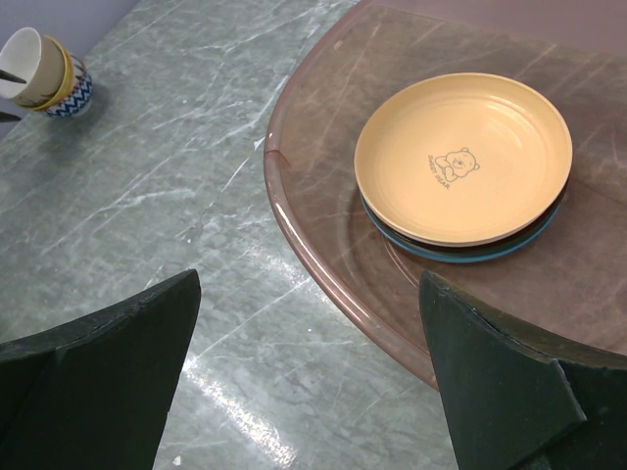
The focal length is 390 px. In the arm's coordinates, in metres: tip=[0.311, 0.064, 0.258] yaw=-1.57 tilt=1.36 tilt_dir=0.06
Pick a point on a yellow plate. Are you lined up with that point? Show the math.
Yellow plate: at (464, 156)
Spot straight below the gripper: (387, 370)
Error right in the picture ≈ 0.098 m
Error up in the picture ≈ 0.200 m
Picture right, in the arm's axes = (cos(yaw), sin(yaw)) = (cos(-1.57), sin(-1.57)) = (0.001, -1.000)
Picture up, in the arm's axes = (-sin(yaw), cos(yaw)) = (1.000, 0.001)
Move = error right × picture right + error up × picture up = 0.098 × (0.001, -1.000) + 0.200 × (1.000, 0.001) = (0.200, -0.098) m
Goal = tip + move = (0.311, 0.064) + (0.200, -0.098) = (0.511, -0.034) m
Distance to move = √(0.200² + (-0.098)²) = 0.223 m
Lined up (within 0.02 m)? 0.223 ≥ 0.02, so no
